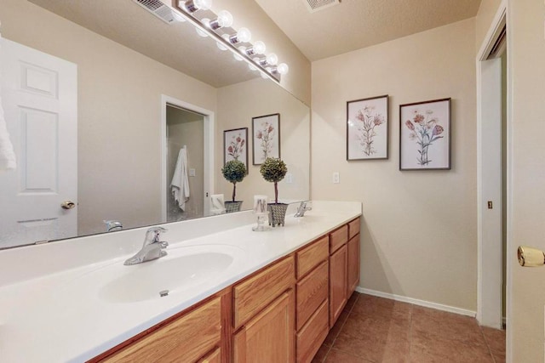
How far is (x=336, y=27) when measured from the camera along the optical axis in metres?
2.00

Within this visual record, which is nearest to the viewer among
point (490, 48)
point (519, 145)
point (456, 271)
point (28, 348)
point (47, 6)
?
point (28, 348)

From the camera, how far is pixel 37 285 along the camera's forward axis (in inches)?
28.1

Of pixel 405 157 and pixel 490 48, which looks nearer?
pixel 490 48

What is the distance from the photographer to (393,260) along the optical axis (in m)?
2.18

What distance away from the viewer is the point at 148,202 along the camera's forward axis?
3.67ft

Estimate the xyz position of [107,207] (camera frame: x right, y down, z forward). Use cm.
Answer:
(-68, 11, 97)

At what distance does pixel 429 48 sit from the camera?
2.04m

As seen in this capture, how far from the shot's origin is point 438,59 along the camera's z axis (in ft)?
6.56

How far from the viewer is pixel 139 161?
1.08 metres

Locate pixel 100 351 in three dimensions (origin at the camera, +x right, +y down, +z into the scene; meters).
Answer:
(-0.33, 0.33, 0.45)

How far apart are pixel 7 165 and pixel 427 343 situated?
90.1 inches

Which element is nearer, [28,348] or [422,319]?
[28,348]

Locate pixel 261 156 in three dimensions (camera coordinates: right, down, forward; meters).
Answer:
(-0.08, -0.19, 1.86)

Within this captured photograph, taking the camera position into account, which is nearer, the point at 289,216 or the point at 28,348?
the point at 28,348

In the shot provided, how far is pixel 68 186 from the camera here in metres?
0.87

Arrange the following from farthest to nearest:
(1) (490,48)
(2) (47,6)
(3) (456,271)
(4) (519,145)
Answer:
(3) (456,271)
(1) (490,48)
(4) (519,145)
(2) (47,6)

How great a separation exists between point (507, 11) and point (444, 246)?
1.64 m

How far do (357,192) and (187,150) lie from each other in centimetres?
167

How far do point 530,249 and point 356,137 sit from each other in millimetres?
1803

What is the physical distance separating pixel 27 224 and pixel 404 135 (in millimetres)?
2433

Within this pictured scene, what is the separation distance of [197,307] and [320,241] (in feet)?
3.05

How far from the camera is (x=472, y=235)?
1890 mm
